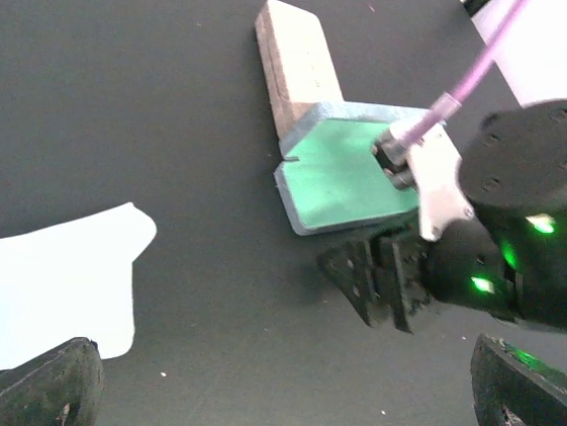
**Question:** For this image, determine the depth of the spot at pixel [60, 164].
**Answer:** 10.5 in

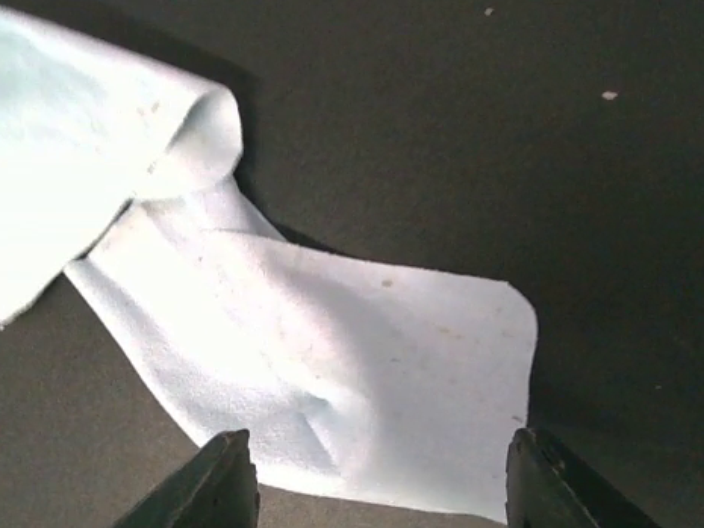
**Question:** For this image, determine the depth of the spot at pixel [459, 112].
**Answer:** 5.8 in

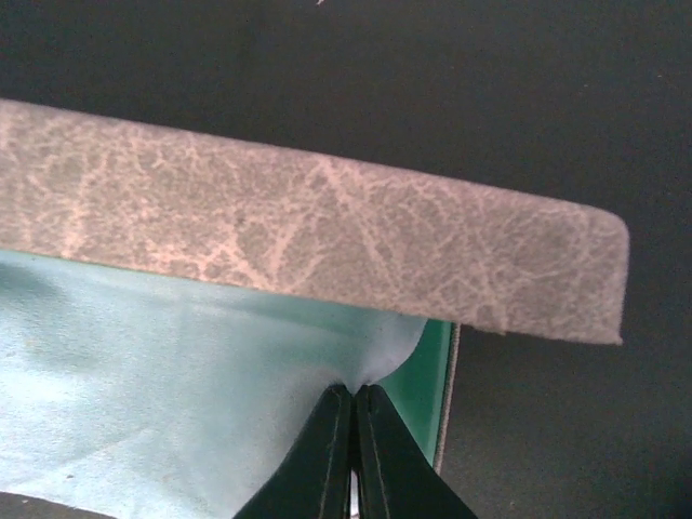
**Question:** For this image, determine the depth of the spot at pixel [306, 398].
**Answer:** 3.7 in

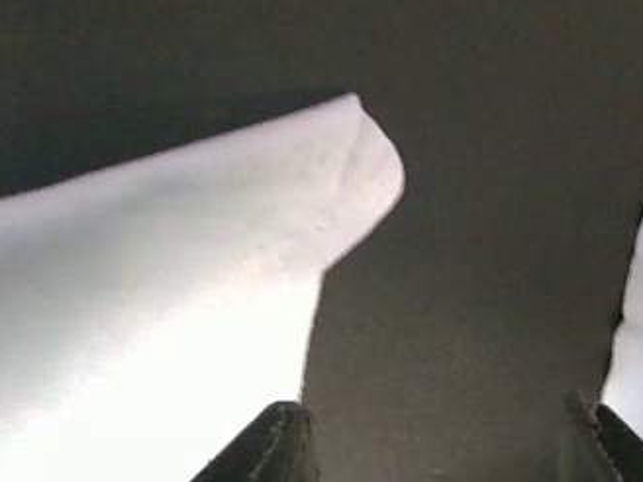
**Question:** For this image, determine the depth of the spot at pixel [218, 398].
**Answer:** 6.9 in

